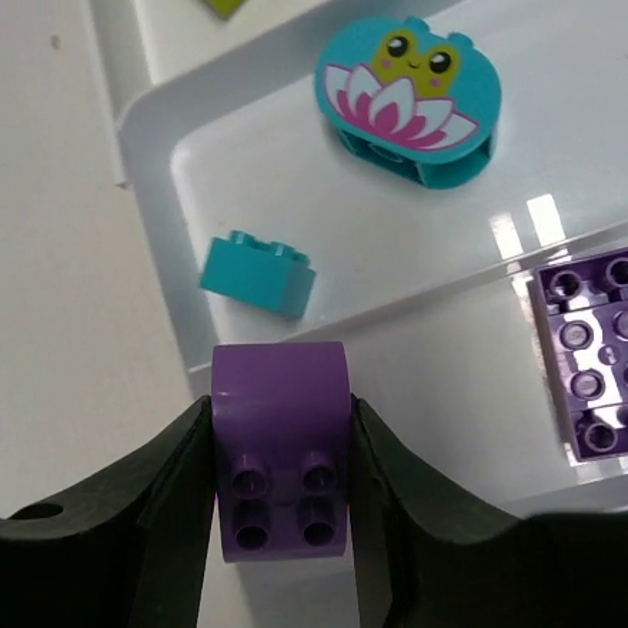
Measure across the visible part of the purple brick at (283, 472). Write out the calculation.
Physical span ≈ 5.3 cm
Edges: (279, 345), (287, 559)
Span in the image = √((287 - 279)² + (559 - 345)²) = 214 px
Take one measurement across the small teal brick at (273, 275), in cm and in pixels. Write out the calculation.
Physical span ≈ 4.0 cm
Edges: (209, 255), (311, 288)
Span in the image = √((311 - 209)² + (288 - 255)²) = 107 px
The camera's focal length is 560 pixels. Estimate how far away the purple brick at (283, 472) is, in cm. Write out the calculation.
Distance = focal length × physical span / span in the image = 560 × 5.3 / 214 = 13.9 cm
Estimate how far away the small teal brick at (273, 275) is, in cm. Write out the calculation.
Distance = focal length × physical span / span in the image = 560 × 4.0 / 107 = 20.9 cm
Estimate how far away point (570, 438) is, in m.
0.181
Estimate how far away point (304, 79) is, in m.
0.222
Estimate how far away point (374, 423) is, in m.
0.124
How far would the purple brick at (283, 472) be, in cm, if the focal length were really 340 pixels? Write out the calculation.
Distance = focal length × physical span / span in the image = 340 × 5.3 / 214 = 8.4 cm
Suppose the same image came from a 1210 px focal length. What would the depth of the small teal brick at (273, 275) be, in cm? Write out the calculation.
Distance = focal length × physical span / span in the image = 1210 × 4.0 / 107 = 45.2 cm
